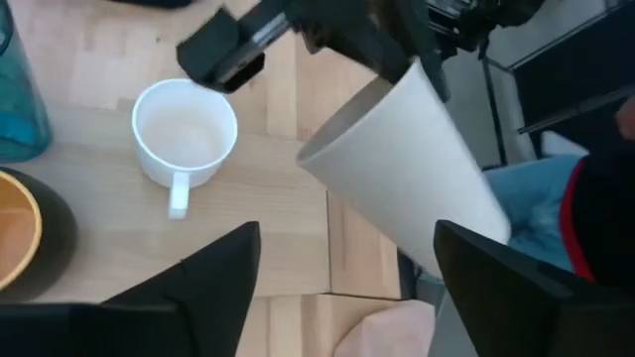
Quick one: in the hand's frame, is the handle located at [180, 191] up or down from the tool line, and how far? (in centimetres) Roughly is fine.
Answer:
The up/down offset of the handle located at [180, 191] from the tool axis, in the tool frame, is 5 cm down.
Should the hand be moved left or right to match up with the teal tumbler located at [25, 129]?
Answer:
Pretty sure it's left.
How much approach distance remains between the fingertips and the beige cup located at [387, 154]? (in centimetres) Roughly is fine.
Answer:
Close to 4 cm.
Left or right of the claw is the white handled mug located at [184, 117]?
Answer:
It's left for the white handled mug located at [184, 117].
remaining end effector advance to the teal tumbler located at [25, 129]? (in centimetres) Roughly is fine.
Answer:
Approximately 15 cm.
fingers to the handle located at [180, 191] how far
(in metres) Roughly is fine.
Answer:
Around 0.21 m to the handle located at [180, 191].
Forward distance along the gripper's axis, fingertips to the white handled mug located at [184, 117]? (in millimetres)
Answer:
193 mm.
